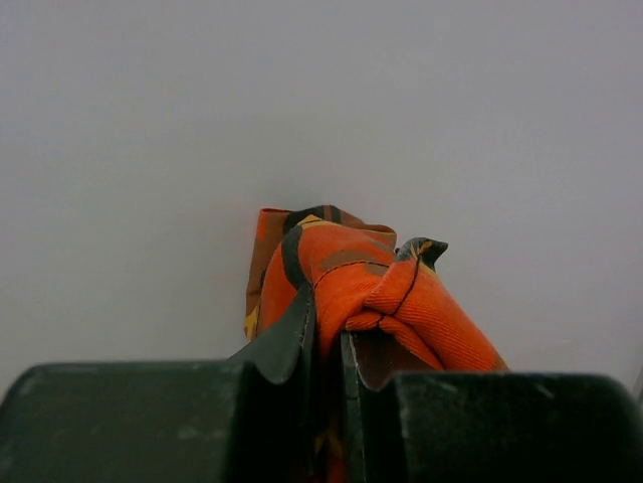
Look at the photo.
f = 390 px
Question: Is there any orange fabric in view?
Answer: Yes, there is orange fabric in view.

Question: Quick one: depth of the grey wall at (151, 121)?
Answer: The camera is 21.5 centimetres from the grey wall at (151, 121).

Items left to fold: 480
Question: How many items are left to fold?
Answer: There are 480 items left to fold.

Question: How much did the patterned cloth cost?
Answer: Can't tell from the photo.

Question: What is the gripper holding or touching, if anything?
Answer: A piece of patterned cloth.

